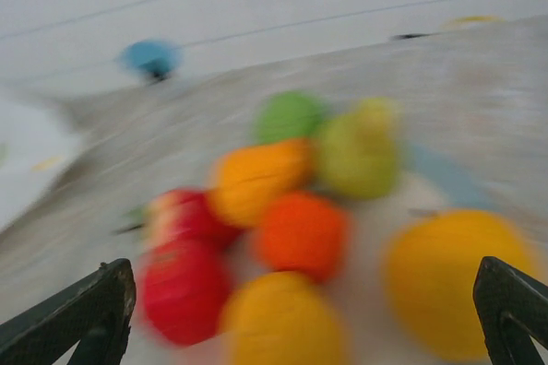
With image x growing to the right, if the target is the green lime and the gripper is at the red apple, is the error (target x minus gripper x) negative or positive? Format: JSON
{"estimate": "positive"}
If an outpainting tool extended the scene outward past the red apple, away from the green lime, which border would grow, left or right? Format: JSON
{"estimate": "left"}
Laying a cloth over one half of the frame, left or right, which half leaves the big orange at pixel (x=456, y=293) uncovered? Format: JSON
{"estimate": "left"}
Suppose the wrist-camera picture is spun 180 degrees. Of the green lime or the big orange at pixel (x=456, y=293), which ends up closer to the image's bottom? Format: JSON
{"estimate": "the green lime"}
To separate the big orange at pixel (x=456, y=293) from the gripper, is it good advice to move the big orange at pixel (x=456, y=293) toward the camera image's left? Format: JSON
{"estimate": "no"}
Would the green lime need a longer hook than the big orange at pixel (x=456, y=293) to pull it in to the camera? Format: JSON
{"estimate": "yes"}
